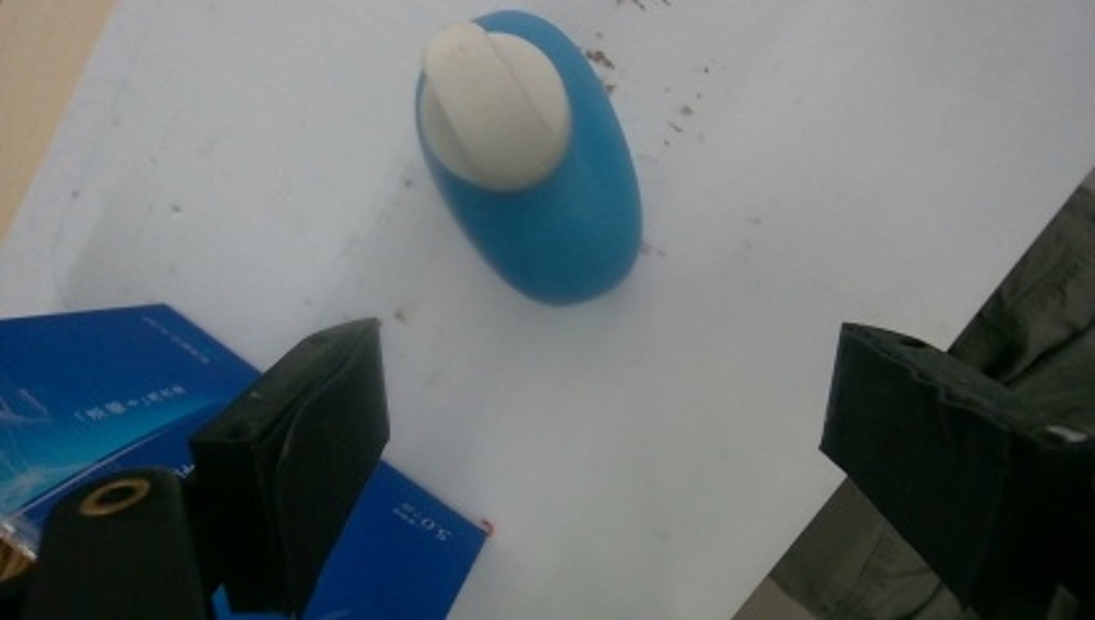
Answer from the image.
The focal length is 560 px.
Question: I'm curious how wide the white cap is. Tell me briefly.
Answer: 3.2 centimetres or so.

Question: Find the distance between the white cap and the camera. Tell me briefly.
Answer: That's 11.9 centimetres.

